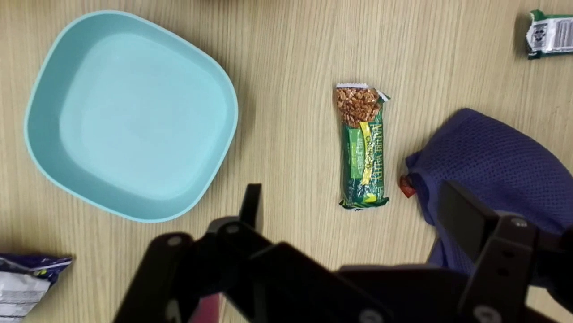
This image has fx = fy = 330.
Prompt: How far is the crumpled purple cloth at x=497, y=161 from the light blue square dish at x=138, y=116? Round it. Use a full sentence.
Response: The estimated distance from the light blue square dish at x=138, y=116 to the crumpled purple cloth at x=497, y=161 is 36 centimeters.

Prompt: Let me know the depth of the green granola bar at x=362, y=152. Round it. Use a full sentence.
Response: The green granola bar at x=362, y=152 has a depth from the camera of 34 centimeters.

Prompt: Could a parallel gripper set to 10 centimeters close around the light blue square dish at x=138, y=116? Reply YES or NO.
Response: NO

